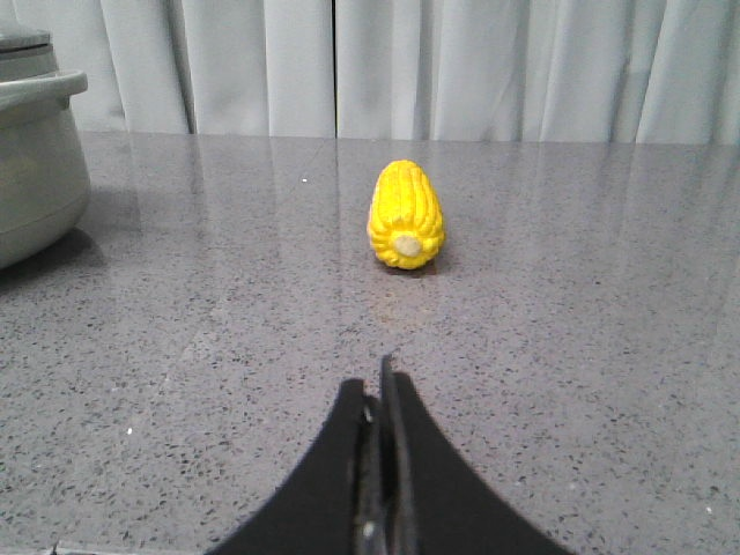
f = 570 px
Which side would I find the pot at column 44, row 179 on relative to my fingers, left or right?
left
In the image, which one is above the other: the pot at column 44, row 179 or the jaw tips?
the pot at column 44, row 179
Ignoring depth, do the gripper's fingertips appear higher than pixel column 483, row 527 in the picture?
yes
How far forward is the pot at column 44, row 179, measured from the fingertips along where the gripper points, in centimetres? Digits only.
26
